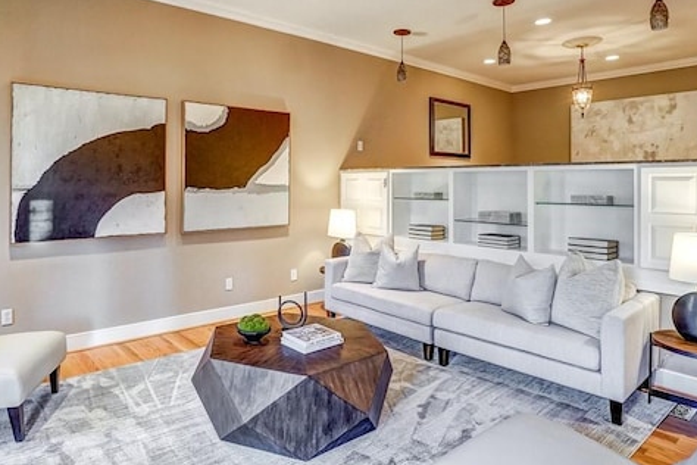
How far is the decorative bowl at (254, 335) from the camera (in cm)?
279.6
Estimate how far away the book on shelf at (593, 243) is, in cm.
366.8
